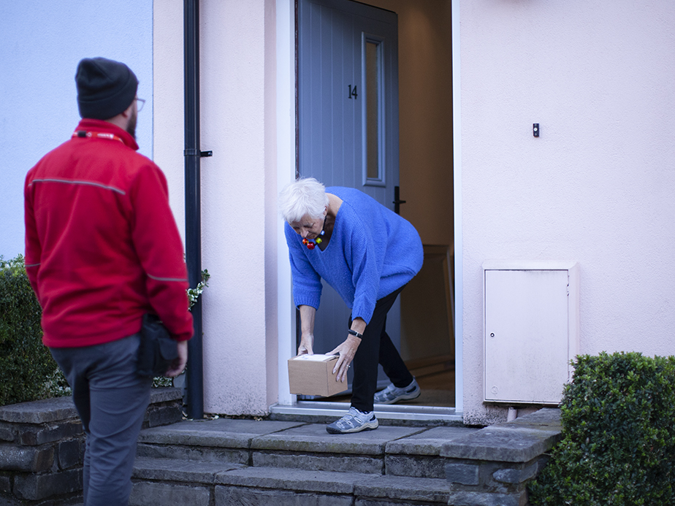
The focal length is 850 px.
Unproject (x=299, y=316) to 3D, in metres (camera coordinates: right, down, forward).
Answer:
(-0.25, 0.41, 5.48)

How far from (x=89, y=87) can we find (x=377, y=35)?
12.5 ft

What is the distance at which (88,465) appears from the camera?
2.79 m

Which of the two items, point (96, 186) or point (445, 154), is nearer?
point (96, 186)

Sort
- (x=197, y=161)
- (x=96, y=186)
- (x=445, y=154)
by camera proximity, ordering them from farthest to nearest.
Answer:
(x=445, y=154)
(x=197, y=161)
(x=96, y=186)

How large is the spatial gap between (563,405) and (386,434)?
110cm

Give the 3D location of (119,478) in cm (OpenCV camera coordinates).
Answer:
(-70, 72, 273)

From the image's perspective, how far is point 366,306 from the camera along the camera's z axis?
13.9 feet

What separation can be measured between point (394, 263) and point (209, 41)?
1942 millimetres

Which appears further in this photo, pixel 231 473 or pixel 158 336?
pixel 231 473

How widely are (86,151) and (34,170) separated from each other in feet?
0.73

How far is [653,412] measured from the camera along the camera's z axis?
3.53 m

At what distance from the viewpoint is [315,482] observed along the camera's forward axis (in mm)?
4084

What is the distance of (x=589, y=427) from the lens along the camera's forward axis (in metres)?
3.53

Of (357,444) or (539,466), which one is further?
(357,444)

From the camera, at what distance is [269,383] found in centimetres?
528

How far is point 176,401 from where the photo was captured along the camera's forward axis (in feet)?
17.1

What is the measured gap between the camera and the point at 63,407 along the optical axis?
4.60 meters

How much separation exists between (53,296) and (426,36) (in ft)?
18.8

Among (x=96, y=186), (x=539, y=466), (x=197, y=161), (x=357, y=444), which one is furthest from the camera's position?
(x=197, y=161)

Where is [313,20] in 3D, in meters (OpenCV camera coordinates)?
(-0.16, -1.52, 5.53)

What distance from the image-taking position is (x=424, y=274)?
7.55 m

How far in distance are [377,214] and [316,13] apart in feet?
5.50
